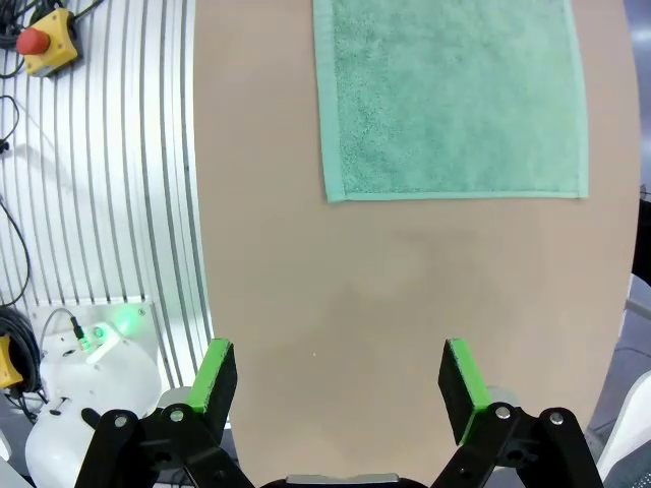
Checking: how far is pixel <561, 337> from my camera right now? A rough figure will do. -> Around 43 cm
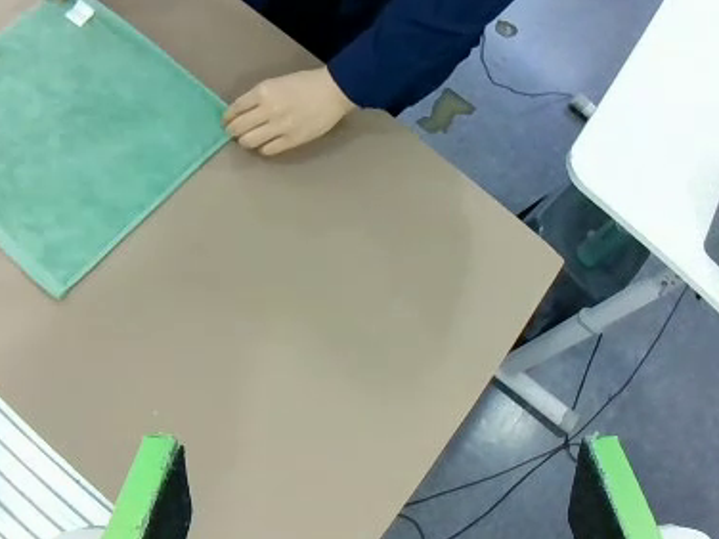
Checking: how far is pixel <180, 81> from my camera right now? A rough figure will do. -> Around 86 cm
